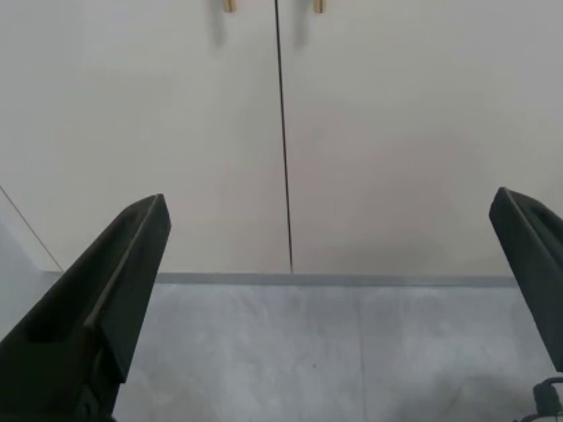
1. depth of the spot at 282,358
70.1 centimetres from the camera.
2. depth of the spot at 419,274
67.3 centimetres from the camera.
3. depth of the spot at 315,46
41.2 centimetres from the camera.
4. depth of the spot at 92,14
40.4 centimetres from the camera.
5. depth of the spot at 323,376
68.0 centimetres from the camera.
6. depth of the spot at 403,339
71.3 centimetres from the camera.
